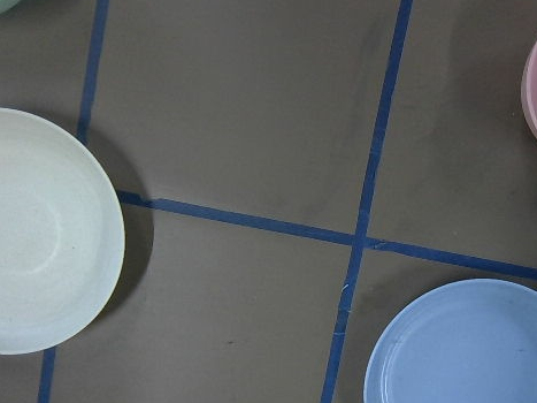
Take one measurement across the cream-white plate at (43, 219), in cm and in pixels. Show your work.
Actual size ≈ 18.8 cm
Edge pixels: (43, 119), (43, 348)
Size in the image = 348 - 119 = 229 px
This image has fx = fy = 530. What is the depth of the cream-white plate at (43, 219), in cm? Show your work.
Distance from the camera = focal length * actual size / size in the image = 530 * 18.8 / 229 = 43.5 cm
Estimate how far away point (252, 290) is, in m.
0.47
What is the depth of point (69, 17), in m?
0.44
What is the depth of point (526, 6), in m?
0.45
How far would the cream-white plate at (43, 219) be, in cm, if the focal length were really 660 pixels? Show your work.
Distance from the camera = focal length * actual size / size in the image = 660 * 18.8 / 229 = 54.2 cm
